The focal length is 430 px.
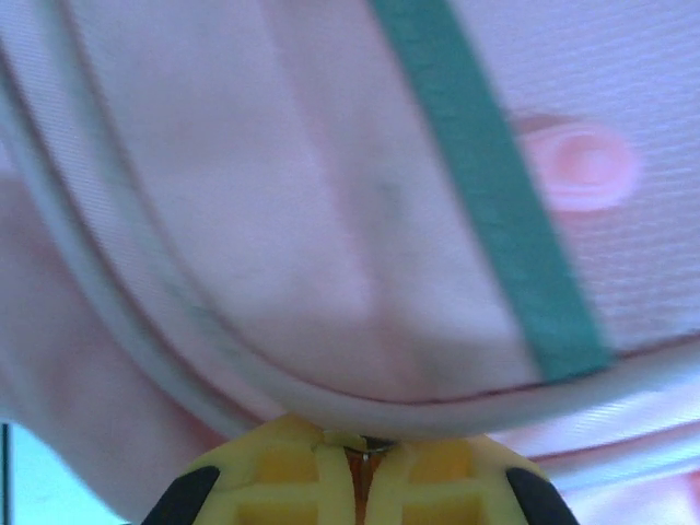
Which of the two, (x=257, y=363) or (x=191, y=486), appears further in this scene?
(x=257, y=363)

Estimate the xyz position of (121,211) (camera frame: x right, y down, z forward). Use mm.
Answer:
(-48, -11, 92)

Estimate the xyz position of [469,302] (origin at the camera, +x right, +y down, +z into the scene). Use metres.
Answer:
(0.022, 0.007, 0.080)

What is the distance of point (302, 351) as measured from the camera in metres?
0.08

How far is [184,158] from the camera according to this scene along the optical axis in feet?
0.30

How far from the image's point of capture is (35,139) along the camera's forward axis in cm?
9.5

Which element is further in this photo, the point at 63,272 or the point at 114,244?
the point at 63,272

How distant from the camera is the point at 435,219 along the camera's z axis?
0.08 metres

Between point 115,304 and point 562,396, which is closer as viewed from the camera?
point 562,396

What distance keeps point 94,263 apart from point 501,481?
90 mm

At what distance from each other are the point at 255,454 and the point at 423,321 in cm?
3.7

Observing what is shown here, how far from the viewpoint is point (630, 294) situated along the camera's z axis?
7.6 cm

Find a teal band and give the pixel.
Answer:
[492,197]

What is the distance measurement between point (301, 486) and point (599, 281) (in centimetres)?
6.1

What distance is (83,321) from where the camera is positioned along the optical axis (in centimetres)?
11.3

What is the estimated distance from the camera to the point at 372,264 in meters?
0.08

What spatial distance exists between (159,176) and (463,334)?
0.07 meters

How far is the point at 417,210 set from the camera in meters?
0.09
